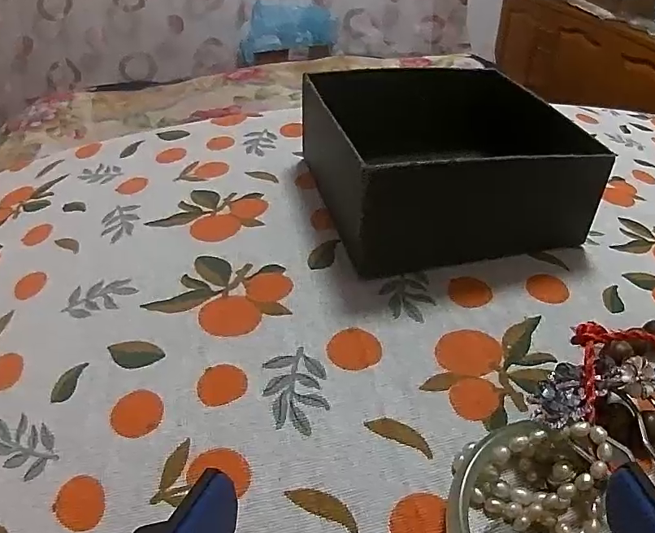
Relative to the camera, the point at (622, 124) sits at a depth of 40.1 centimetres.
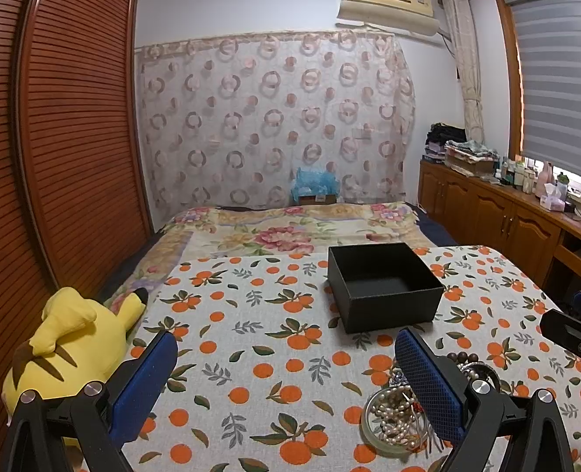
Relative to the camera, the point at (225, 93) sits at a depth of 189.9 centimetres.
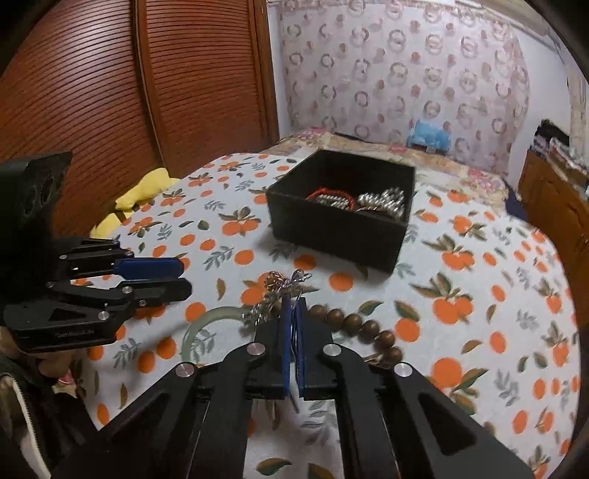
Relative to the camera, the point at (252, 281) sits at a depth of 20.2 centimetres.
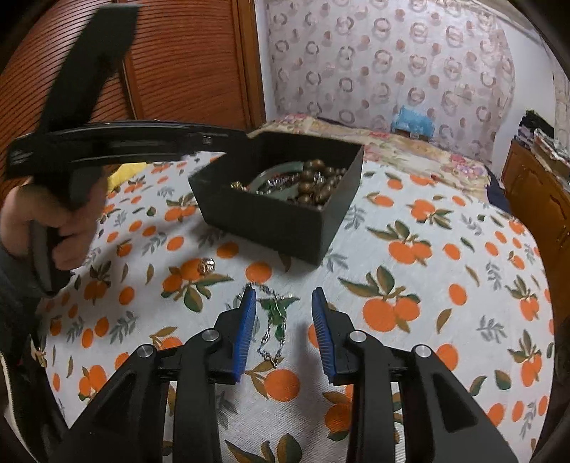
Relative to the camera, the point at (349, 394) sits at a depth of 10.3 centimetres.
